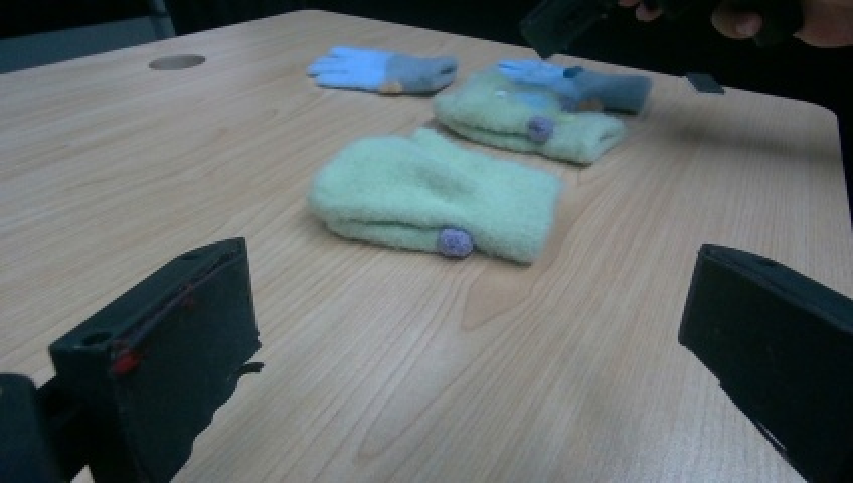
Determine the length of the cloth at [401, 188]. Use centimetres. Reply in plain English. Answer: I'd put the cloth at [401, 188] at 10.9 cm.
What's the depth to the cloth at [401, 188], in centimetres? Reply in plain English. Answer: Depth: 20.1 cm.
